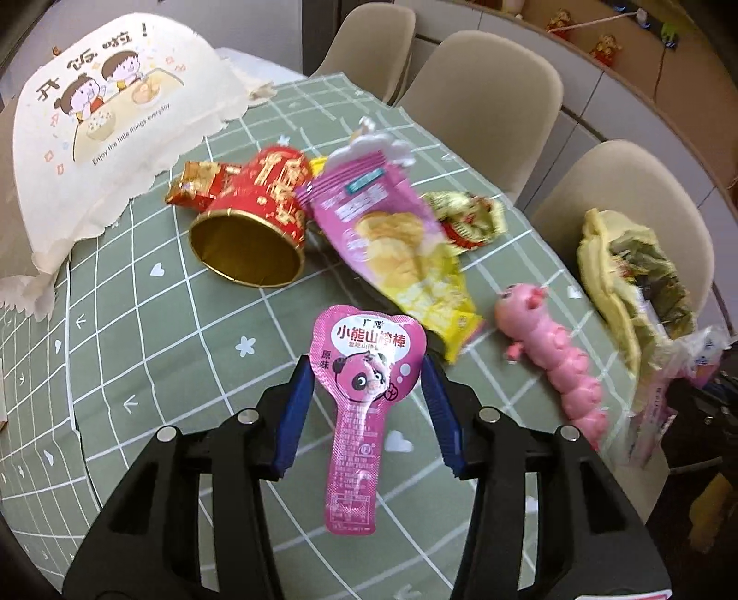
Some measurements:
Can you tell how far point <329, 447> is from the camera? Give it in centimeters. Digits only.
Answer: 14.0
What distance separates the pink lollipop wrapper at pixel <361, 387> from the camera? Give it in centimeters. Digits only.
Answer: 10.9
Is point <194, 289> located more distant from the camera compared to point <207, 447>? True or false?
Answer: True.
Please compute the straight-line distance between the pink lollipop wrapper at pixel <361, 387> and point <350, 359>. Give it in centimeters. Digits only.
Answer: 1.3
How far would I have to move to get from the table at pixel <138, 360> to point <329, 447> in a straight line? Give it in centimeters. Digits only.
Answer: 14.4
